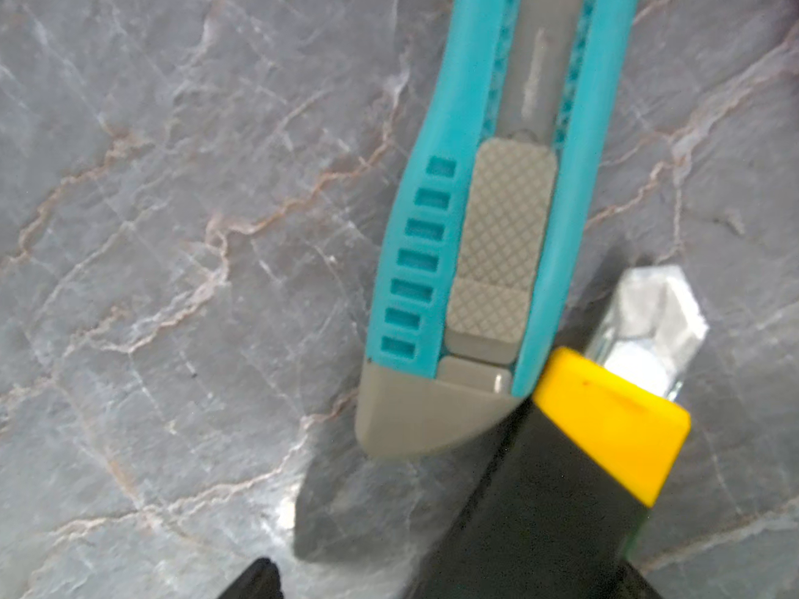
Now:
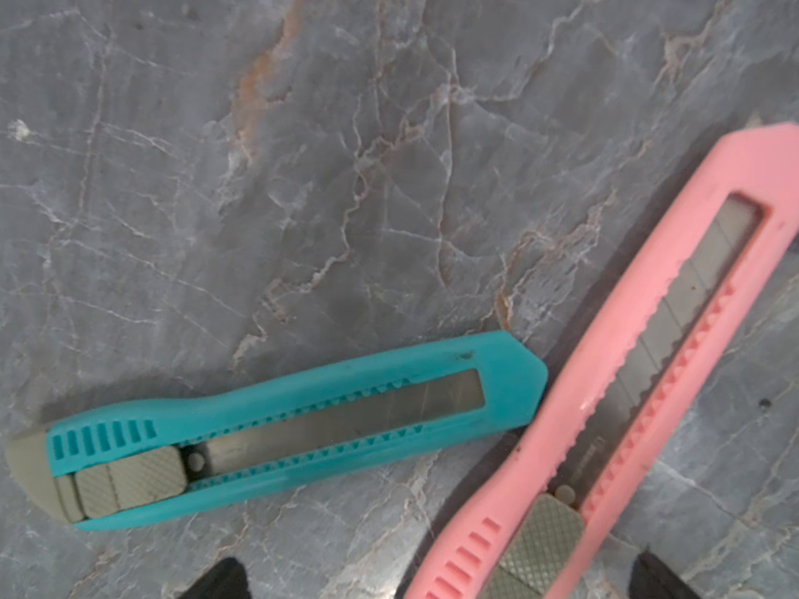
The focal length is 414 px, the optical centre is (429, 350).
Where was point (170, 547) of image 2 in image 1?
[239, 150]
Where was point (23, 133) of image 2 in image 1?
out of view
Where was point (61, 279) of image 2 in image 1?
out of view
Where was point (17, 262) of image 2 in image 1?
out of view
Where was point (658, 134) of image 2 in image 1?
out of view
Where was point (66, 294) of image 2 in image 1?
out of view
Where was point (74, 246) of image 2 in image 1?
out of view
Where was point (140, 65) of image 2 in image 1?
out of view
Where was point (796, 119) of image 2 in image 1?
out of view
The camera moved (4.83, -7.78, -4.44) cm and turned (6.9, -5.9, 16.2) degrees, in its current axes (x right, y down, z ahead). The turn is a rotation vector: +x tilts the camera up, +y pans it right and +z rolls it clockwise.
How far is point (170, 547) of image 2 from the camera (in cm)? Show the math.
In image 1: (239, 150)
Lens distortion: small, but non-square pixels can throw off triangulation
Depth by eye ≈ 13.7 cm
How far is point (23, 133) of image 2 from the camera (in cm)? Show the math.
In image 1: out of view, so can't triangulate
Depth by eye ≈ 12.5 cm
